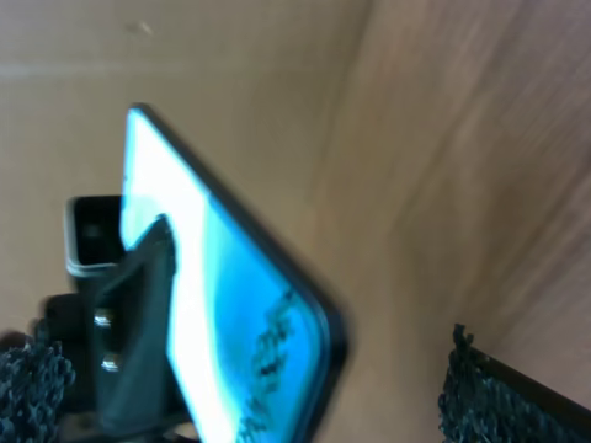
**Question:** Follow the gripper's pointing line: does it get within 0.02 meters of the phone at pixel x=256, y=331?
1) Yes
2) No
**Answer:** 1

